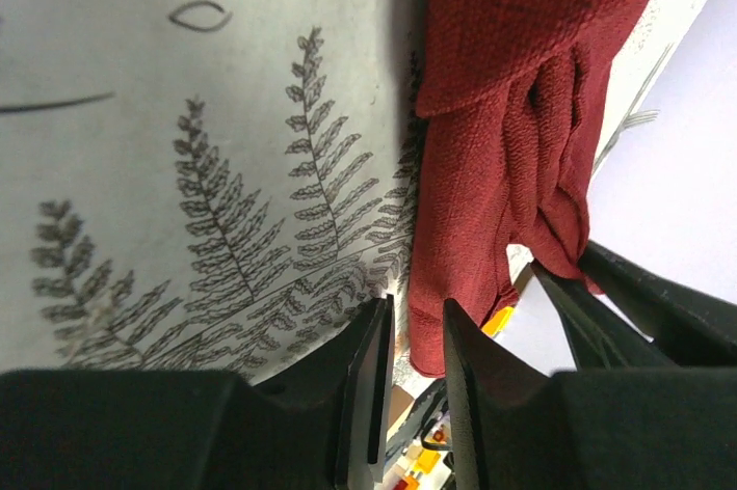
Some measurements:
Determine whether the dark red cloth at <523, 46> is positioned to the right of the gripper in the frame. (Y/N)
Y.
